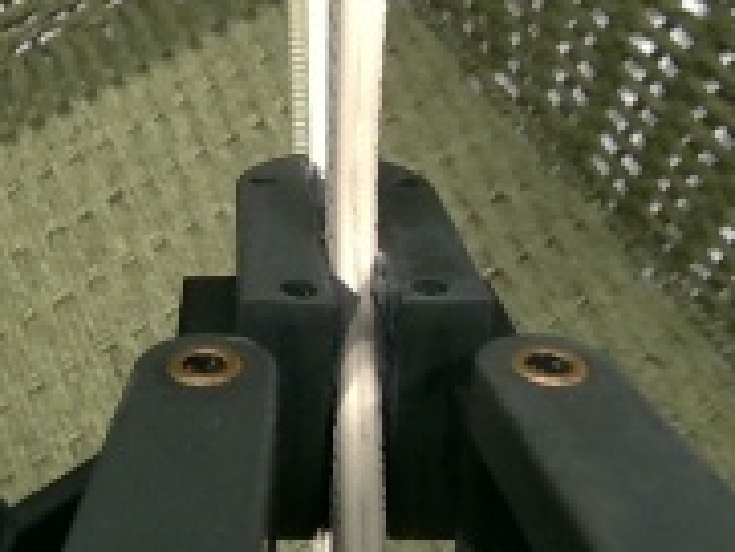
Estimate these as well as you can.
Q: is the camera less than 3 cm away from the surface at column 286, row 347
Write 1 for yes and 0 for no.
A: 0
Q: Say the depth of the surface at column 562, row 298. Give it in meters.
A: 0.30
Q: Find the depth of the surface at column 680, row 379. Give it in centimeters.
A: 28
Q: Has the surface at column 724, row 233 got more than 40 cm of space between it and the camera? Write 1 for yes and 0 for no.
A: 0
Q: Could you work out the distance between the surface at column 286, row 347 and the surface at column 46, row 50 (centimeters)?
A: 32
